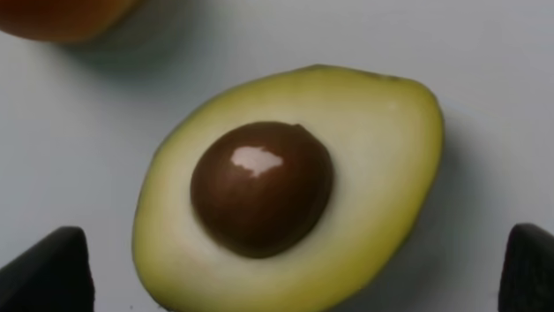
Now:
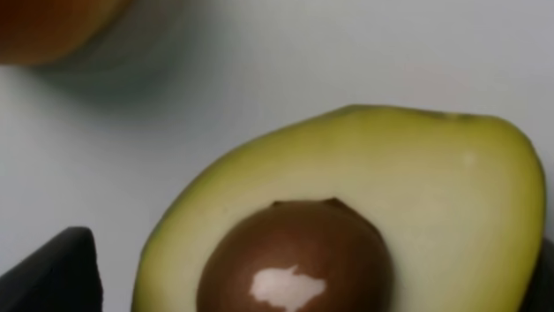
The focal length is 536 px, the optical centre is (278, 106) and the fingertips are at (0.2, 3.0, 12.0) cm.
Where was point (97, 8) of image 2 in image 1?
[119, 0]
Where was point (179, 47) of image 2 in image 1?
[182, 34]
